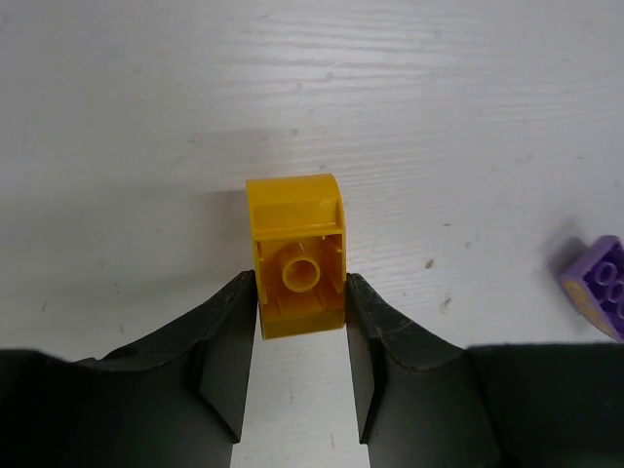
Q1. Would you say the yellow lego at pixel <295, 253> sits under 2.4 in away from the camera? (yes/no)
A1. no

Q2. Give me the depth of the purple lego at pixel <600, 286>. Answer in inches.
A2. 8.4 in

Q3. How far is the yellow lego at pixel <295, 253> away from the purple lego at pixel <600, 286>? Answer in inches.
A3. 7.4 in

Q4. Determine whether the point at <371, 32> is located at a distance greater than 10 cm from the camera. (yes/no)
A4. yes

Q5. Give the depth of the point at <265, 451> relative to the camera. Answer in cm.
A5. 20.4 cm

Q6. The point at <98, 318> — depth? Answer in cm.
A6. 16.5 cm

